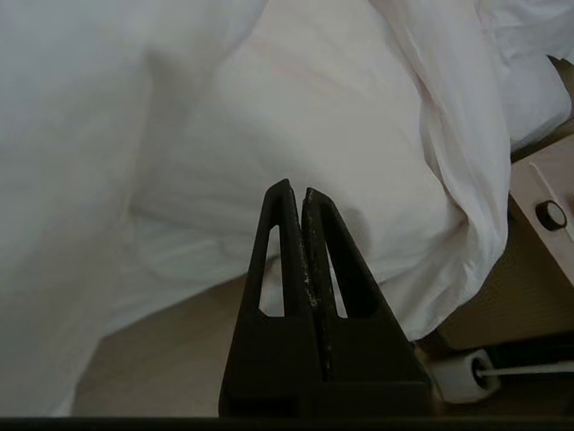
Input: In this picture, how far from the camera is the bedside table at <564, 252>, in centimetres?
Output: ~70.5 centimetres
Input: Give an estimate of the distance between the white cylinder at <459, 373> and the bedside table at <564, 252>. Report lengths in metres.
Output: ~0.446 metres
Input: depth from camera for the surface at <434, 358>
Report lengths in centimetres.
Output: ~108.4 centimetres
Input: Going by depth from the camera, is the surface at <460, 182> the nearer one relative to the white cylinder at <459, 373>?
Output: yes
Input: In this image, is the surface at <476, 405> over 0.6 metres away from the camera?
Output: yes
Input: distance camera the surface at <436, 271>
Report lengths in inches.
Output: ~18.3 inches
